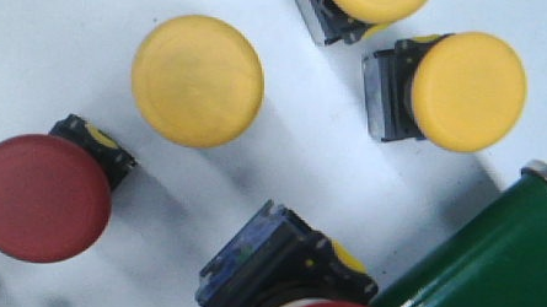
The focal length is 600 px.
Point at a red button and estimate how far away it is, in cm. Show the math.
Position in the image: (38, 190)
Edge pixels: (39, 135), (39, 262)
Size in pixels = 262 - 135 = 127 px
Real size ≈ 3.7 cm
Distance = focal length × real size / size in pixels = 600 × 3.7 / 127 = 17.5 cm
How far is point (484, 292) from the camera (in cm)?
21.4
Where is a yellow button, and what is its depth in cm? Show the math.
Position in the image: (197, 70)
Edge pixels: (150, 34), (245, 128)
Size in pixels = √((245 - 150)² + (128 - 34)²) = 134 px
Real size ≈ 3.7 cm
Distance = focal length × real size / size in pixels = 600 × 3.7 / 134 = 16.6 cm
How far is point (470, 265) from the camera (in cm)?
21.3
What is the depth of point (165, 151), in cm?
25.1
